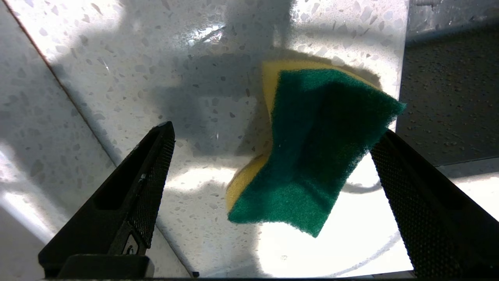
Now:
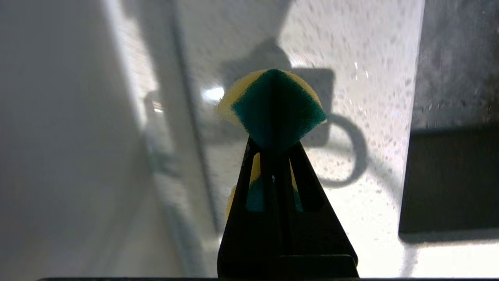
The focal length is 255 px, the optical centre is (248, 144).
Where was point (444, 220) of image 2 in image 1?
[457, 148]
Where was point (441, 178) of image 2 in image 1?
[454, 91]
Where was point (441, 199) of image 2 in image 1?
[452, 119]
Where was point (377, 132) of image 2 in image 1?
[350, 15]
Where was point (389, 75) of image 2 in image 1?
out of view
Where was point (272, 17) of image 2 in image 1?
out of view
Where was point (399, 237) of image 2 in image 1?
hidden
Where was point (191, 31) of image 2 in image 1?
out of view
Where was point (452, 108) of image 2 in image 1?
out of view
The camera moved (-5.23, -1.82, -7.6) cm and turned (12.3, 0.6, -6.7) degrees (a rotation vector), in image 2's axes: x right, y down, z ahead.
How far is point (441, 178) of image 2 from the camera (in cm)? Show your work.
Match in image 1: (454, 91)
Lens distortion: small
Without the rotation = (454, 91) rotated by (-12.3, -0.6, 6.7) degrees = (449, 170)
Disparity in x = 449 - 441 = 8 px, too small to triangulate
Depth ≈ 29.9 cm
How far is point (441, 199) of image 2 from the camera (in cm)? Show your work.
Match in image 1: (452, 119)
Lens distortion: small
Without the rotation = (452, 119) rotated by (-12.3, -0.6, 6.7) degrees = (448, 198)
Disparity in x = 448 - 441 = 7 px, too small to triangulate
Depth ≈ 26.6 cm
